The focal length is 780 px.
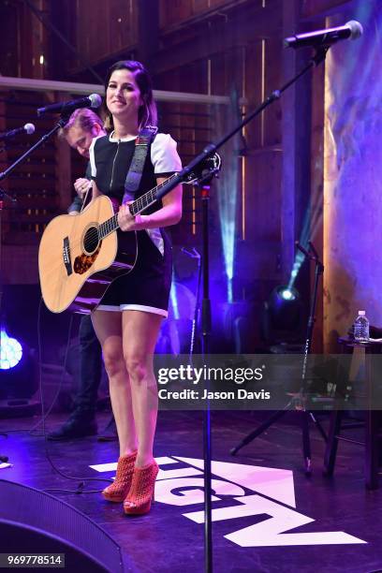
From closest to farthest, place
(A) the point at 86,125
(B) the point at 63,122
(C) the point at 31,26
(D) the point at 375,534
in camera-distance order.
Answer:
(D) the point at 375,534 → (B) the point at 63,122 → (A) the point at 86,125 → (C) the point at 31,26

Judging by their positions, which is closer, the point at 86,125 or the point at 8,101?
the point at 86,125

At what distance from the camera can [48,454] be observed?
4.34m

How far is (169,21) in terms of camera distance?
817cm

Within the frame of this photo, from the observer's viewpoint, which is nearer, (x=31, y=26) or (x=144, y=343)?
(x=144, y=343)

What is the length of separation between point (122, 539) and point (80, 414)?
1899 millimetres

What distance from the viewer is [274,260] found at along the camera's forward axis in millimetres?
6750

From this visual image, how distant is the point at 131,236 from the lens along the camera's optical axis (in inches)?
121

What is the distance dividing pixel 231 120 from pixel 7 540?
6.21m

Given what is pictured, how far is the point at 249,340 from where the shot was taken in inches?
259

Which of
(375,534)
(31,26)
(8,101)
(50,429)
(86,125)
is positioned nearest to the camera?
(375,534)

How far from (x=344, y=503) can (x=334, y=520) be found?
261mm

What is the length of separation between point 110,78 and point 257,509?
6.32ft

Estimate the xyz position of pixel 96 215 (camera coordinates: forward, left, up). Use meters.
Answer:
(3.20, 0.39, 0.29)

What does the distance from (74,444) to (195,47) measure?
4.64 metres

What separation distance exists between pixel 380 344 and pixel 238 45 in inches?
171

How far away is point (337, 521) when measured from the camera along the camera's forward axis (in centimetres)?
319

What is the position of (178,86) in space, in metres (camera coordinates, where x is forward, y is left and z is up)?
(8.22, 0.13, 2.10)

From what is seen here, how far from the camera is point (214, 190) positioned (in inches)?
303

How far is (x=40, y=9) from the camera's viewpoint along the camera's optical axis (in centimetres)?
980

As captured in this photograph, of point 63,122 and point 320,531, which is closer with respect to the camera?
point 320,531

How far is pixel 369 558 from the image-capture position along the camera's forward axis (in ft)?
9.12

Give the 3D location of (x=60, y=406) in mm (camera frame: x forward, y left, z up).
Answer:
(5805, 971, -894)
